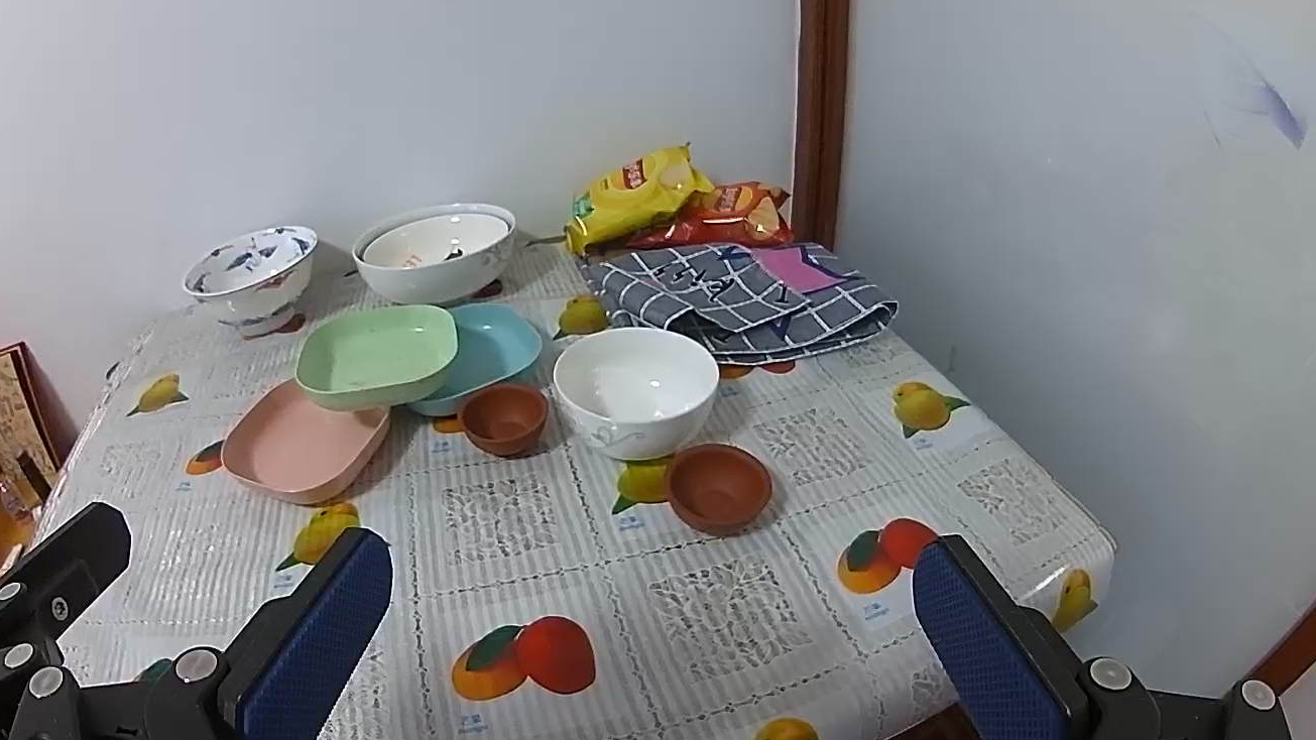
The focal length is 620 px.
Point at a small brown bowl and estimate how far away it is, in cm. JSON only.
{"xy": [720, 489], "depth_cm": 42.9}
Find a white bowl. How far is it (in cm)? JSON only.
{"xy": [636, 388], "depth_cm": 50.4}
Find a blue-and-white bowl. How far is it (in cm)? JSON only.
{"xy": [227, 275], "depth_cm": 65.7}
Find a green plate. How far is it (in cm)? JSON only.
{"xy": [367, 357], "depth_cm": 52.8}
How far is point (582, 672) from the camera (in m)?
0.32
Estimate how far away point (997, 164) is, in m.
0.56
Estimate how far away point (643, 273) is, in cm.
64.0
